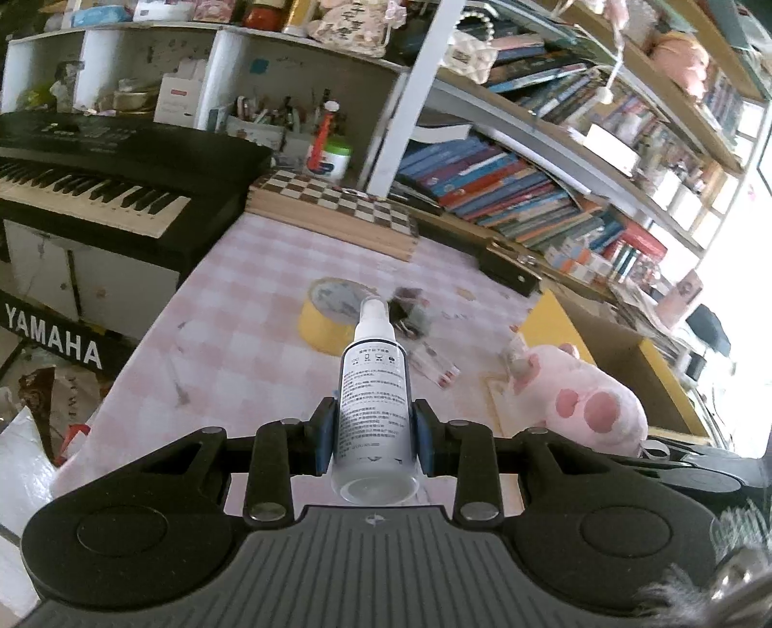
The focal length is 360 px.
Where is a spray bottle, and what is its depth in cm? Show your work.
Position in the image: (374, 401)
Endpoints: (339, 404), (411, 397)
Apparent size = √((411 - 339)² + (404 - 397)²) = 72 px
True size ≈ 2.8 cm
Distance from the camera = focal length × true size / apparent size = 360 × 2.8 / 72 = 14.0 cm
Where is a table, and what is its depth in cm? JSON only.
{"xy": [232, 338], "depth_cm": 33.7}
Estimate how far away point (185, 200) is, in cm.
46.8
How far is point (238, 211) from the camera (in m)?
0.525
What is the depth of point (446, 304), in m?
0.540
